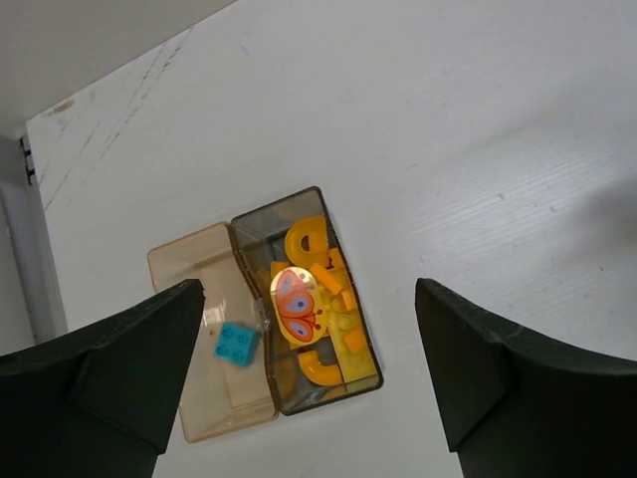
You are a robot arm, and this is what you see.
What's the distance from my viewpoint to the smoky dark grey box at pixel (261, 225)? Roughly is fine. Approximately 0.35 m.
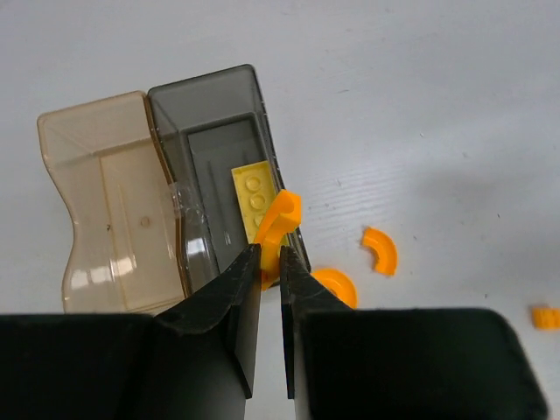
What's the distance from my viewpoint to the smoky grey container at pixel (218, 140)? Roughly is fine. Approximately 0.31 m.
